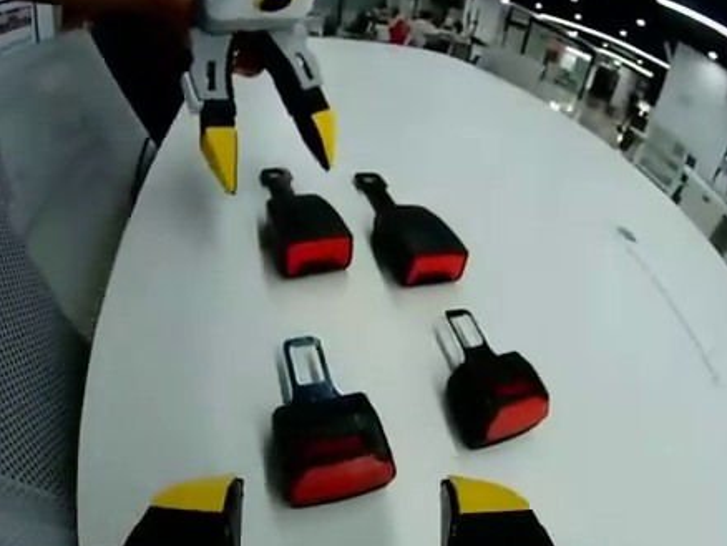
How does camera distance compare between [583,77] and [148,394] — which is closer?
[148,394]

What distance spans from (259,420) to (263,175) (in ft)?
0.816

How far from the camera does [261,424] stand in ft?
0.538

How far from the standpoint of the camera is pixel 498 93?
0.939m

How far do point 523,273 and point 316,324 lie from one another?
19.2 cm

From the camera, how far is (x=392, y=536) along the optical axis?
0.436 feet

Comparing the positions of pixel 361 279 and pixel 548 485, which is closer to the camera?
pixel 548 485

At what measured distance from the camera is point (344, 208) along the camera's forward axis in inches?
12.33

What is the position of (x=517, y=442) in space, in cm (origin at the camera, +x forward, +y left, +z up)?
(17.8, -9.4, -9.7)

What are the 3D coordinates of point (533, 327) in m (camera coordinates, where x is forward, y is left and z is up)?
(0.248, -0.132, -0.039)

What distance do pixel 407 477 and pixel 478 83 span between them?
116.3 centimetres

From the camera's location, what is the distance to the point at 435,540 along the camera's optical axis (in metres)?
0.134

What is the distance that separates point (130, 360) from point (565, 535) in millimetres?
281

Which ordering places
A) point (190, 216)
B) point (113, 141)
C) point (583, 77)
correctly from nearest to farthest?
point (190, 216), point (113, 141), point (583, 77)

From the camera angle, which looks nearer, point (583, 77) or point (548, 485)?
point (548, 485)

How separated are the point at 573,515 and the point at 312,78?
350mm

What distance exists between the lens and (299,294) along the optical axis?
23.2 cm

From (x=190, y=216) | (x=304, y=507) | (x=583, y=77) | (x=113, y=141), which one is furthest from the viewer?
(x=583, y=77)

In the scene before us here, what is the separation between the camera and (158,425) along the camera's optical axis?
0.492ft

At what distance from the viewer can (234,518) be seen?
74 millimetres

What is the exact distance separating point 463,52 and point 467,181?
5.147m

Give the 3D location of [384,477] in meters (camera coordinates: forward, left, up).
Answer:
(0.138, -0.011, -0.090)

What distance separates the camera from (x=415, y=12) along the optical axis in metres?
4.207
